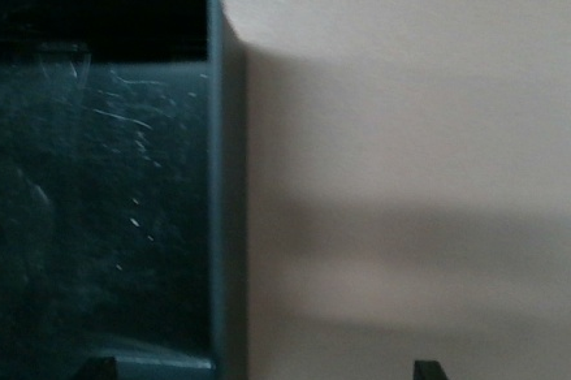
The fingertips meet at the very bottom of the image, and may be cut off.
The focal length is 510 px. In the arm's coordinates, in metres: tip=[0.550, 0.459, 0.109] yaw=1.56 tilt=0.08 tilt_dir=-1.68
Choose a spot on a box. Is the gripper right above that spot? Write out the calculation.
Box: pixel (64, 96)
Spot straight below the gripper: (298, 275)
Offset right in the picture: about -0.124 m
Offset up in the picture: about 0.100 m
Picture right, in the arm's axes = (cos(yaw), sin(yaw)) = (cos(1.56), sin(1.56)) = (0.011, 1.000)
Picture up, in the arm's axes = (-sin(yaw), cos(yaw)) = (-1.000, 0.011)
Move = offset right * picture right + offset up * picture up = -0.124 * (0.011, 1.000) + 0.100 * (-1.000, 0.011) = (-0.101, -0.123) m
New position = tip + move = (0.550, 0.459) + (-0.101, -0.123) = (0.449, 0.336) m
Length of the move = sqrt((-0.101)^2 + (-0.123)^2) = 0.159 m
Lined up (within 0.02 m)? 0.159 >= 0.02, so no
